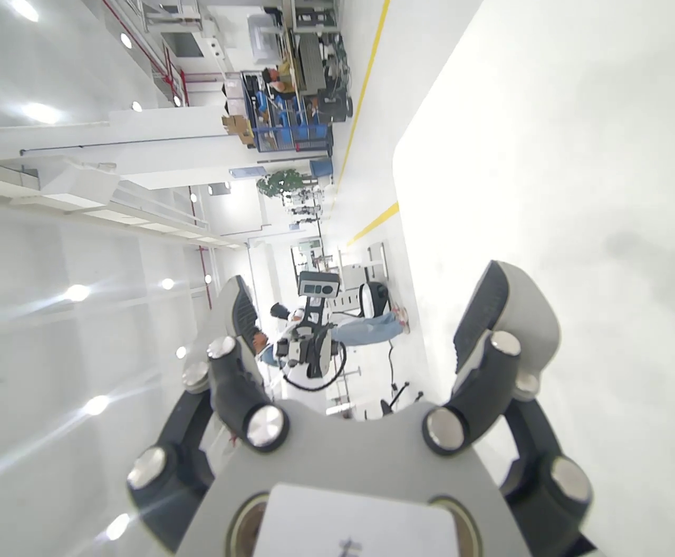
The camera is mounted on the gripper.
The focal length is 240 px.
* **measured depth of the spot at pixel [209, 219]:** 256.6 in.
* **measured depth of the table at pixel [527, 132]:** 9.4 in.
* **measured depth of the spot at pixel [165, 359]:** 172.8 in.
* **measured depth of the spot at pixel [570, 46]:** 7.6 in.
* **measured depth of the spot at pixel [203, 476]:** 2.5 in.
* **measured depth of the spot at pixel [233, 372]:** 2.8 in.
